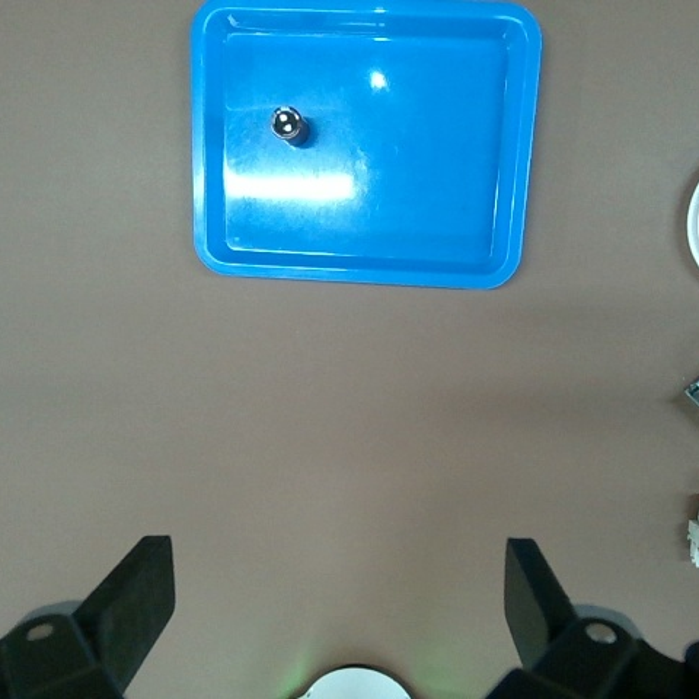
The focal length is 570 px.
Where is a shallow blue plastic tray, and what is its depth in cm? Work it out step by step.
Pixel: (404, 188)
Edge pixels: (192, 130), (531, 147)
Span in pixels = √((531 − 192)² + (147 − 130)²) = 339 px
Real span ≈ 33.2 cm
Depth = focal length × real span ÷ span in pixels = 570 × 33.2 ÷ 339 = 55.8 cm
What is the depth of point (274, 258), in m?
0.599
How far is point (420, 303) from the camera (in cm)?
60.7
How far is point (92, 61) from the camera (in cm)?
57.1
